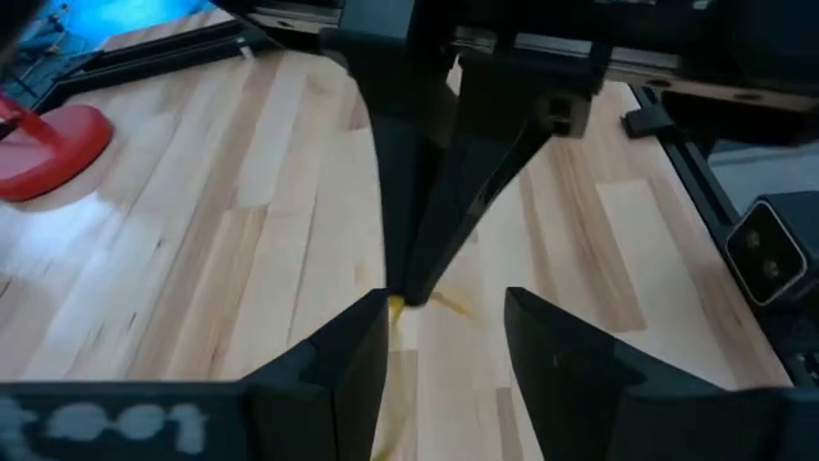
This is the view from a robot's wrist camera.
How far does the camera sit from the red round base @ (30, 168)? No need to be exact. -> Maybe 46 cm.
